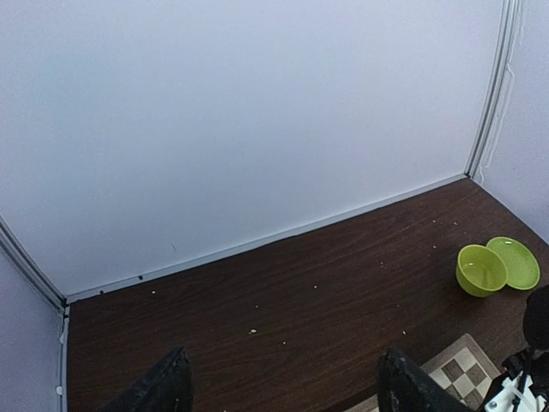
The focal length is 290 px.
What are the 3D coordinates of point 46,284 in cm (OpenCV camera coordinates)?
(-49.6, 14.7, 45.6)

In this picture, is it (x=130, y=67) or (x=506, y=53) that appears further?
(x=506, y=53)

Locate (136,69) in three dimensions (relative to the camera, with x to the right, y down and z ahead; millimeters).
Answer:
(-205, -203, 337)

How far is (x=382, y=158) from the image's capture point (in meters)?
0.622

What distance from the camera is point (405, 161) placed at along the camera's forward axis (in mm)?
659

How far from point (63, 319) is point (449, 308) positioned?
775 mm

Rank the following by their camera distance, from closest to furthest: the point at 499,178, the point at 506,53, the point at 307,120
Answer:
1. the point at 307,120
2. the point at 506,53
3. the point at 499,178

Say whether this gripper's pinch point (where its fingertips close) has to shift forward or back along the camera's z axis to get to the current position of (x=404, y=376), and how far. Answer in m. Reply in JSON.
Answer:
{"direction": "back", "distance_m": 0.022}

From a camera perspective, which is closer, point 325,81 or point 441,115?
point 325,81

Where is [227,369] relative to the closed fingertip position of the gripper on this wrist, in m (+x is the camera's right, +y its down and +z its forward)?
(-0.086, 0.186, 0.305)

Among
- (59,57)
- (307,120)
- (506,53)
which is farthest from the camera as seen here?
(506,53)

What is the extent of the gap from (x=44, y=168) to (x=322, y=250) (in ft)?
1.761

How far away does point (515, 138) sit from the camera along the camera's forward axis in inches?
24.21

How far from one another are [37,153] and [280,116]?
1.347 feet

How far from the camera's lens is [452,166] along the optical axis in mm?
758

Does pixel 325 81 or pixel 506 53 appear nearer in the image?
pixel 325 81

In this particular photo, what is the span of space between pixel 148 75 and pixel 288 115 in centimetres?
23.9

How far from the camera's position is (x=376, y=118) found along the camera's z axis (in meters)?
0.549

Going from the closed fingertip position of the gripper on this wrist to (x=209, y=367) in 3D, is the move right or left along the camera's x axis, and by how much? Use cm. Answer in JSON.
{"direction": "left", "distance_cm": 11.5}

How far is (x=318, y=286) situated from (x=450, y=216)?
39.2cm

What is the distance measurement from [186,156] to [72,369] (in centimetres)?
44.0

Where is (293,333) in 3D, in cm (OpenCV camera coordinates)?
(1.8, 19.4, 44.4)

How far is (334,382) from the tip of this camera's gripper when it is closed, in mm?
353

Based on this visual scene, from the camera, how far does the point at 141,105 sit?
14.58 inches

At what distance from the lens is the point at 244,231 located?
23.40 inches

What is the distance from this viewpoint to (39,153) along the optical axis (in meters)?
0.333

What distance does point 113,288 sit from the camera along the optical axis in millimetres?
517
